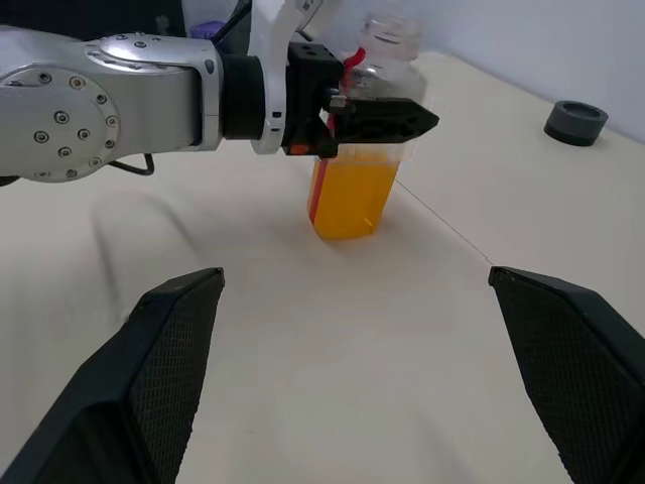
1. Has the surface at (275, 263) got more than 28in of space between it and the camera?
No
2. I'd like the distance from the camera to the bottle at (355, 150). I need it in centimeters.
25.3cm
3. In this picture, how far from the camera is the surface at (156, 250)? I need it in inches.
11.4in
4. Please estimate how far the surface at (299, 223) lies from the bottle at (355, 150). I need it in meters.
0.094m
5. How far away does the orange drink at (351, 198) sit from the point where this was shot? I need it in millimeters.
293mm
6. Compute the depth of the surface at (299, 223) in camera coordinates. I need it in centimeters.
32.8cm
